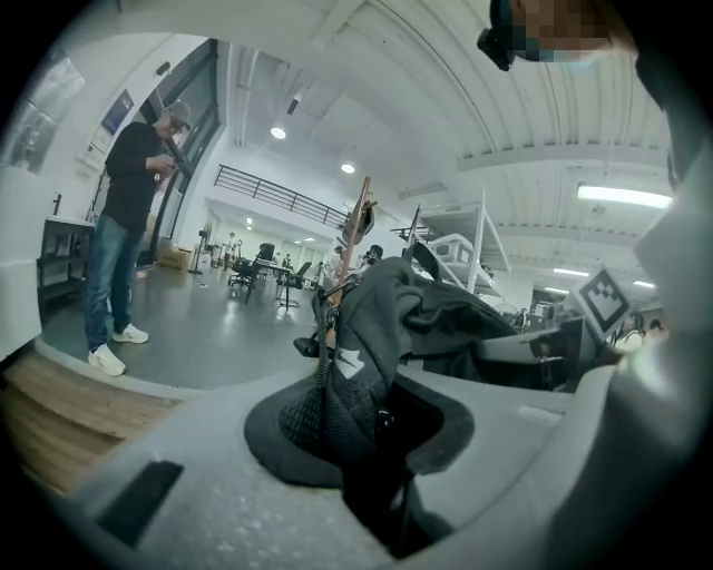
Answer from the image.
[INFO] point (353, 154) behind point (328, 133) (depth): 0.84 m
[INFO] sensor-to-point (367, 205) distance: 0.86 m
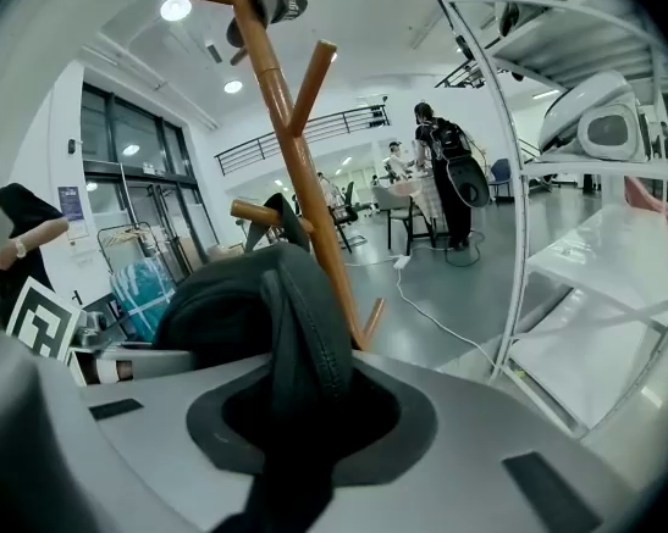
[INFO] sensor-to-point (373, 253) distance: 2.37 m
